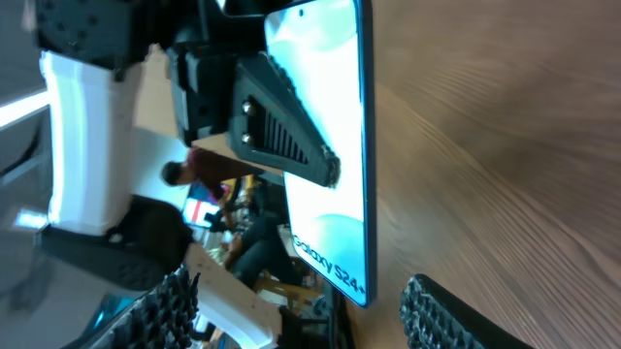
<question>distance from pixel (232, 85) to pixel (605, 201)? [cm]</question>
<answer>approx. 31.0 centimetres</answer>
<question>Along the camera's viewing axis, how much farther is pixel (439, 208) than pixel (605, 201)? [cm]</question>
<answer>approx. 18.0 centimetres</answer>
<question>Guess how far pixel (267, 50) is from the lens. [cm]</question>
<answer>approx. 17.3 centimetres</answer>
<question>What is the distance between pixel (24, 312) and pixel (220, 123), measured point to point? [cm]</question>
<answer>approx. 527.2 centimetres</answer>
